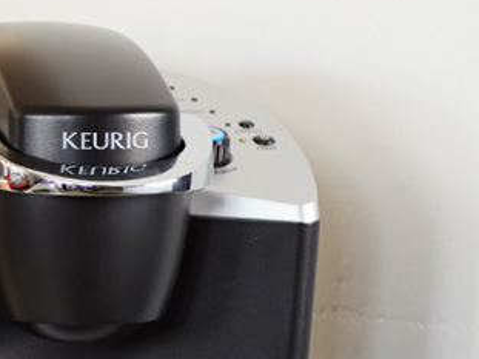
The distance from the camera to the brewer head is 91.8 centimetres.
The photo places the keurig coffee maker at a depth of 99.4 centimetres.
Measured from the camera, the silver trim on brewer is 92.2 centimetres away.
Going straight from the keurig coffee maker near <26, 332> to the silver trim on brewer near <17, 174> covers 9.5 centimetres.
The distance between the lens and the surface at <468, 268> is 107.3 centimetres.
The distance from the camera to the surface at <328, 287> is 113.5 centimetres.
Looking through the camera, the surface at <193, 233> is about 99.8 centimetres away.
